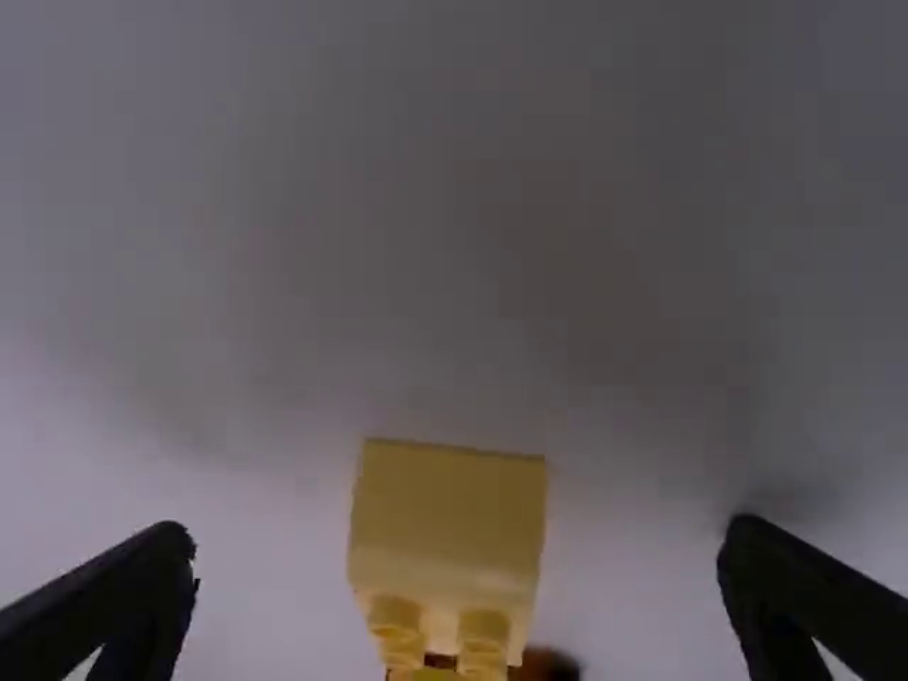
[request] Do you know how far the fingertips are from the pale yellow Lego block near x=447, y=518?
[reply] 0.7 centimetres
